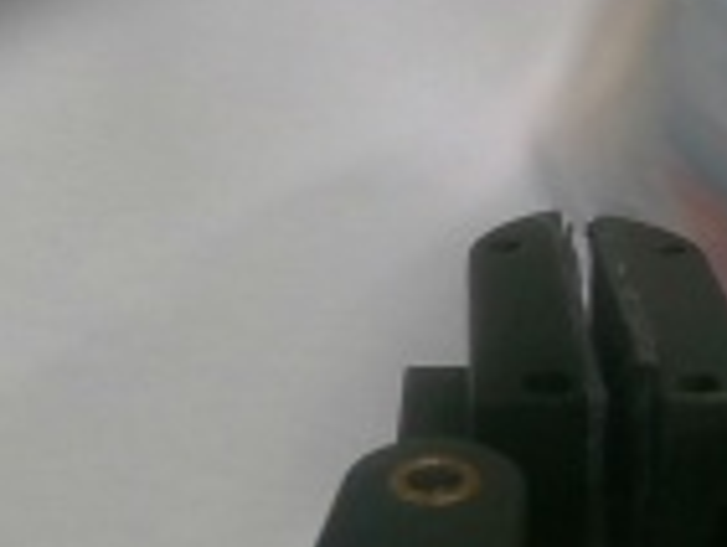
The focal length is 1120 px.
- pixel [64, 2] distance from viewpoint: 6.0 in.
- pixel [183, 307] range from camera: 5.4 in.
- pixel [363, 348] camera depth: 5.4 in.
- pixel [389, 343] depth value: 5.5 in.
